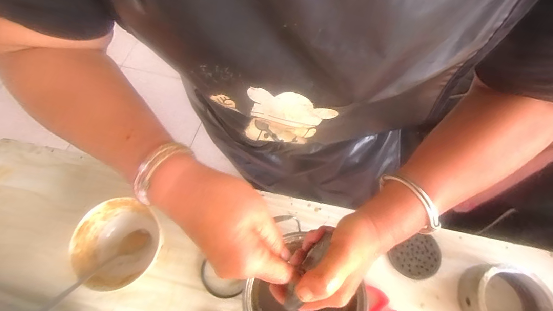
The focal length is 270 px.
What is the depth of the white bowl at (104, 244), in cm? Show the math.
Edge pixels: (68, 244), (162, 244)
Real size ≈ 14.9 cm
Size in pixels = 162 - 68 = 94 px
Depth = focal length * real size / size in pixels = 270 * 14.9 / 94 = 42.8 cm
